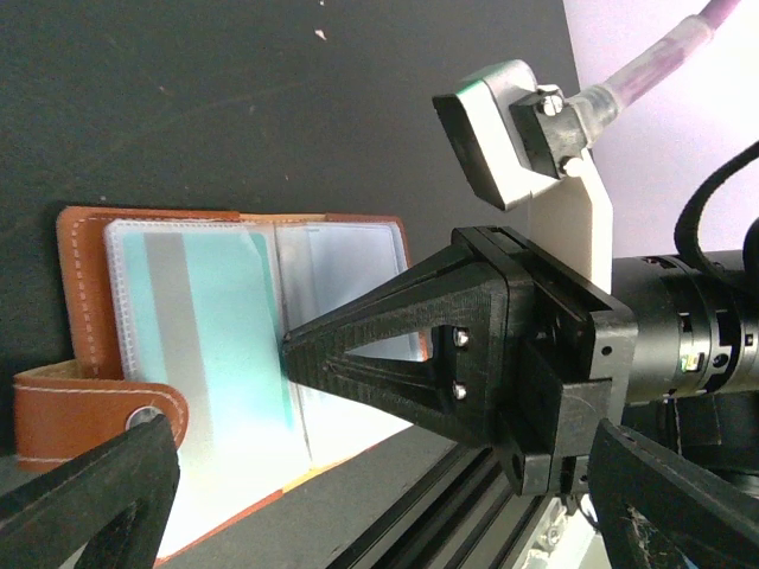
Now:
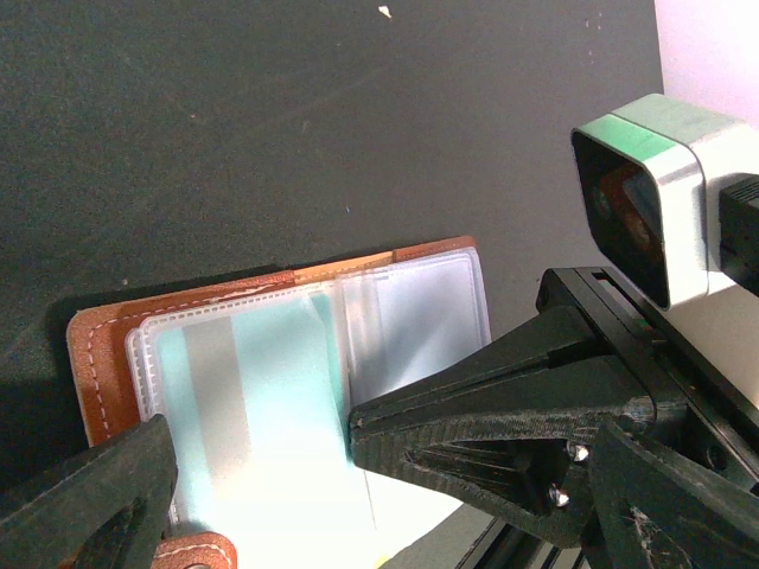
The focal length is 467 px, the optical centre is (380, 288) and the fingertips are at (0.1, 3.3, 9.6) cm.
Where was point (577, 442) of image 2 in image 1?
[456, 326]
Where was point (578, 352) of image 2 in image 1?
[458, 264]
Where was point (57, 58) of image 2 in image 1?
[59, 31]
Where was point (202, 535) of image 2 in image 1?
[157, 385]
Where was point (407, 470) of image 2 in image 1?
[331, 379]
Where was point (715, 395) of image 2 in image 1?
[562, 280]
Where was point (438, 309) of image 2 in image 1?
[363, 264]
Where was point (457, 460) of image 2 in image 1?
[377, 377]
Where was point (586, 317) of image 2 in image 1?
[471, 247]
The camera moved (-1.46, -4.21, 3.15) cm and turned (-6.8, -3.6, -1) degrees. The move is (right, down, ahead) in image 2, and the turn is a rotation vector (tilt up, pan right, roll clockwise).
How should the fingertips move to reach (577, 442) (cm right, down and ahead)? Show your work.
Match in image 1: (456, 326)
Lens distortion: small
Corrected for the turn = (456, 326) rotated by (6.8, 3.6, 1) degrees = (486, 272)
Parallax in y = 272 - 442 = -170 px
Pixels from centre = 272 - 288 = -16 px
Depth = (focal length * move down - pixels from centre * move ahead) / parallax = (467 * (-4.21) - (-16) * 3.15) / (-170) = (-1966.07 - (-50.4)) / (-170) = -1915.67 / (-170) = 11.3 cm
Right of the camera = (x - centre x) * depth / focal length = (577 - 380) * 11.3 / 467 = 4.8 cm
Down from the camera = (y - centre y) * depth / focal length = (442 - 288) * 11.3 / 467 = 3.7 cm
From the fingertips = (right, down, depth) - fingertips = (4.8, 3.7, 11.3) - (0.1, 3.3, 9.6) = (4.7, 0.4, 1.7) cm
Between the fingers? maybe
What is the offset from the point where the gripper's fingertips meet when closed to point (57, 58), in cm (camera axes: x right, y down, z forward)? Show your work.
Match in image 1: (59, 31)
Lens distortion: small
Corrected for the turn = (59, 31) rotated by (6.8, 3.6, 1) degrees = (83, -39)
Parallax in y = -39 - 58 = -97 px
Pixels from centre = -39 - 288 = -327 px
Depth = (focal length * move down - pixels from centre * move ahead) / parallax = (467 * (-4.21) - (-327) * 3.15) / (-97) = (-1966.07 - (-1030.05)) / (-97) = -936.02 / (-97) = 9.6 cm
Right of the camera = (x - centre x) * depth / focal length = (57 - 380) * 9.6 / 467 = -6.6 cm
Down from the camera = (y - centre y) * depth / focal length = (58 - 288) * 9.6 / 467 = -4.7 cm
From the fingertips = (right, down, depth) - fingertips = (-6.6, -4.7, 9.6) - (0.1, 3.3, 9.6) = (-6.7, -8.0, 0.0) cm
Between the fingers? no
